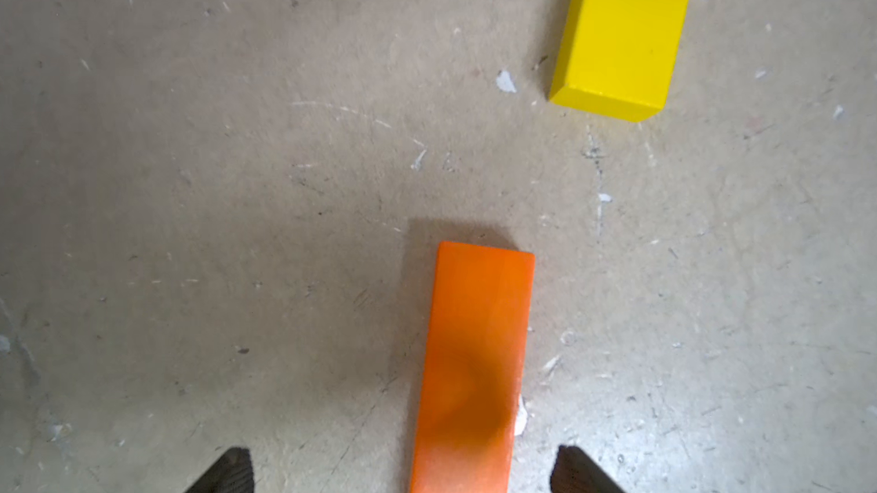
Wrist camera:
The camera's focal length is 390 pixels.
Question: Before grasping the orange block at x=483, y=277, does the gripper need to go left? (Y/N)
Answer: N

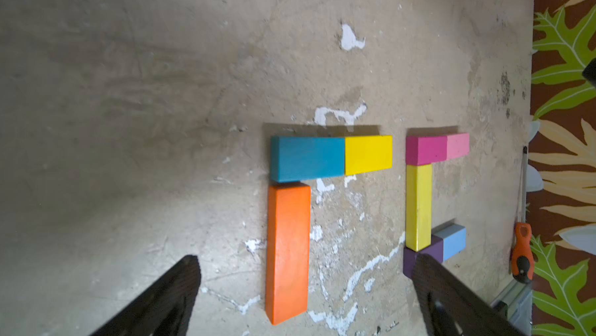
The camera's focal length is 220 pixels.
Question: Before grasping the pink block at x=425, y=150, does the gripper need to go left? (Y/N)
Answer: N

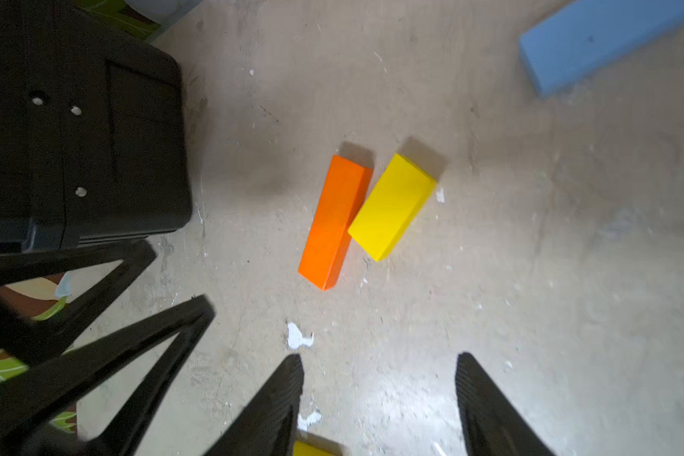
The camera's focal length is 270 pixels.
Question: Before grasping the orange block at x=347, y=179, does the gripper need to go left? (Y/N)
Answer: Y

